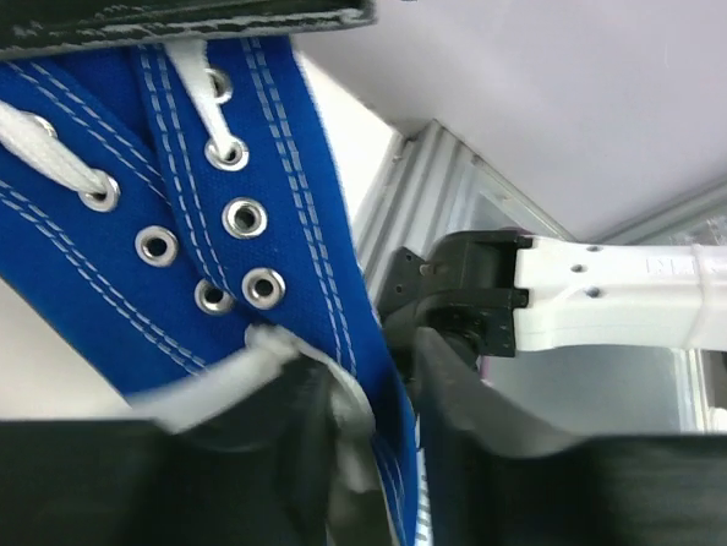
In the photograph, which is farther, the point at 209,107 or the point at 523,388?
the point at 523,388

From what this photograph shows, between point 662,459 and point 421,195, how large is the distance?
51.4cm

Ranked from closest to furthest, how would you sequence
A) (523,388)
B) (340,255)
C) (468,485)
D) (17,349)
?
1. (468,485)
2. (340,255)
3. (17,349)
4. (523,388)

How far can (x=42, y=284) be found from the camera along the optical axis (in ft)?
0.37

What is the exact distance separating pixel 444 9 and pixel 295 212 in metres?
0.47

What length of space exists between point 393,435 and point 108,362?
77mm

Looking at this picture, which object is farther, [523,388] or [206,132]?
[523,388]

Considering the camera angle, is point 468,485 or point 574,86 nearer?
point 468,485

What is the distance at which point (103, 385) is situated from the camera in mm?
298

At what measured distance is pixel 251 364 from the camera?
0.12m

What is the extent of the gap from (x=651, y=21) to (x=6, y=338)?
570 millimetres

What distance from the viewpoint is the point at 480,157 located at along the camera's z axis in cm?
62.3

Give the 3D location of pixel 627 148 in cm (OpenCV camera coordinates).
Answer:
(30.2, -14.2, 53.9)

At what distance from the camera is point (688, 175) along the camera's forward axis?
540 mm

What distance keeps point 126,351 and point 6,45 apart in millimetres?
70

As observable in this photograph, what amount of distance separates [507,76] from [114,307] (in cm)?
51.5

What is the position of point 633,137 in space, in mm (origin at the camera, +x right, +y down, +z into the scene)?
(303, -152, 527)

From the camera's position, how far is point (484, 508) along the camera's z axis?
5.4 centimetres

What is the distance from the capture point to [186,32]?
98mm

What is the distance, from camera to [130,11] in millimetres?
95

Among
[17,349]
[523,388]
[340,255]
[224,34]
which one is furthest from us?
[523,388]

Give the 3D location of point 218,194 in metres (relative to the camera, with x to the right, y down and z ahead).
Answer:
(-0.034, -0.018, 0.112)

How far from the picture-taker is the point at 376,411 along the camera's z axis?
0.13 metres
